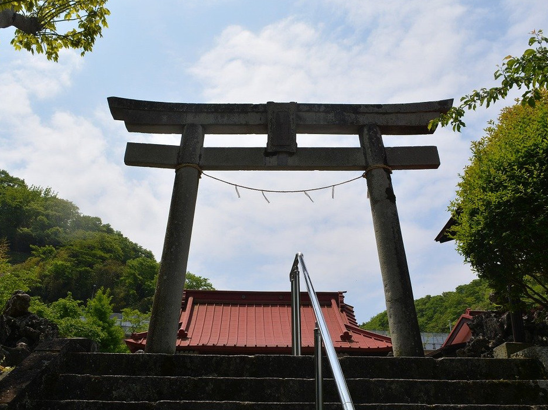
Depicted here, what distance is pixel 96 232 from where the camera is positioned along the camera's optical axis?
5090 centimetres

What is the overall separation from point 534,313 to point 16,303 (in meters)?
9.99

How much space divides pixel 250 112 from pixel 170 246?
7.97 ft

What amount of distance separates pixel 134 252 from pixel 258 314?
42952 mm

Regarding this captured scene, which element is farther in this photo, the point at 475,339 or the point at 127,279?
the point at 127,279

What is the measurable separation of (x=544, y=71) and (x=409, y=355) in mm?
3266

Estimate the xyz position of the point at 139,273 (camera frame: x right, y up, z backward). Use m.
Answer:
(-13.21, -6.75, -41.70)

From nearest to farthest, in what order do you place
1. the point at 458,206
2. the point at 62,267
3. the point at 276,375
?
the point at 276,375, the point at 458,206, the point at 62,267

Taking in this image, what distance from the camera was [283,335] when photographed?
1001 cm

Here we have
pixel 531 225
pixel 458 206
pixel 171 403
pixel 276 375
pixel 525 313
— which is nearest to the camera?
pixel 171 403

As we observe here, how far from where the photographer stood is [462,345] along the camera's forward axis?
1147cm

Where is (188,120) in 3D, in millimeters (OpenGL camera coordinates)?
(-1291, 1279, -6482)

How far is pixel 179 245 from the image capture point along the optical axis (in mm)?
5567

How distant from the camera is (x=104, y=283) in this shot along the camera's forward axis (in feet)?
132

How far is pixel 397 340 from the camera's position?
5.16 m

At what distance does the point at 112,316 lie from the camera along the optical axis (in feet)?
112

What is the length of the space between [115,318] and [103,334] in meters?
1.96

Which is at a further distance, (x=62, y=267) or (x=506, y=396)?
(x=62, y=267)

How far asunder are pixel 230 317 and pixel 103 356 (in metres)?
7.14

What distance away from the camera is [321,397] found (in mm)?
2300

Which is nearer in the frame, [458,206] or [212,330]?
[458,206]

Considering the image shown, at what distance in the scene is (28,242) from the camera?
47204 millimetres

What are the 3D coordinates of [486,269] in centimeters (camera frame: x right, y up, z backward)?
(254, -77, -521)
